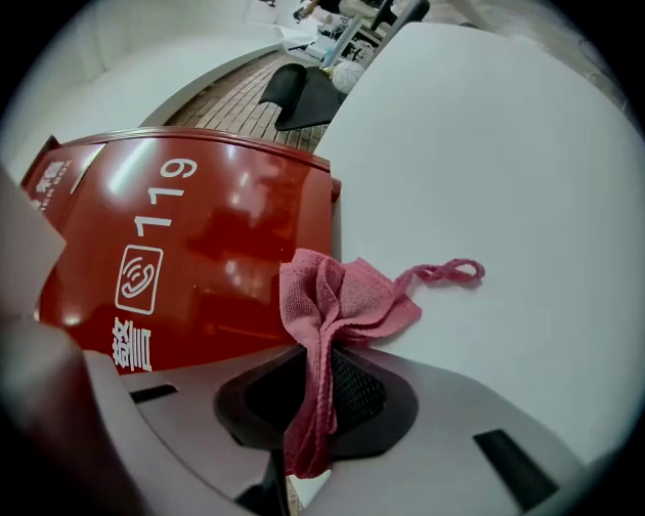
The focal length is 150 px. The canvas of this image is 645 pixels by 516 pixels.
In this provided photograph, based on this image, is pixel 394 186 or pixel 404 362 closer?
pixel 404 362

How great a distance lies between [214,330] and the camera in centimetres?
8.2

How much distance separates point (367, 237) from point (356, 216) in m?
0.030

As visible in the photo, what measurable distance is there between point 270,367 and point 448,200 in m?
0.139

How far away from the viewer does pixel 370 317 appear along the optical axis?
3.94 inches

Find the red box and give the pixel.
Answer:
(190, 263)

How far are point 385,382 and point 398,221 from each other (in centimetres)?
10.3

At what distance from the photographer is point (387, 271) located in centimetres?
10.9

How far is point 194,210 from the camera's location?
96mm

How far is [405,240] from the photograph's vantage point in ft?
0.331

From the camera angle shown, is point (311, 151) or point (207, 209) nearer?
point (207, 209)

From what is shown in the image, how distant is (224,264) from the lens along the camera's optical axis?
9.7 centimetres

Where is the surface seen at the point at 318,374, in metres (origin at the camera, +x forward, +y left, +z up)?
(0.088, 0.002, -0.078)

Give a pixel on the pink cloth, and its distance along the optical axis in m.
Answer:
(339, 300), 0.108 m

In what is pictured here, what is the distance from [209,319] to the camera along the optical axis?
8.2 centimetres

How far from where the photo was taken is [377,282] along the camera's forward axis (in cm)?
10.8

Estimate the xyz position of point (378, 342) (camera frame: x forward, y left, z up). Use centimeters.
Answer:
(10.5, -4.3, -6.4)

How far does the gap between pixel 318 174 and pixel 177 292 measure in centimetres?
16.8

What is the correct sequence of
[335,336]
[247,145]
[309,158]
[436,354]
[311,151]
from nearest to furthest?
1. [436,354]
2. [335,336]
3. [247,145]
4. [309,158]
5. [311,151]
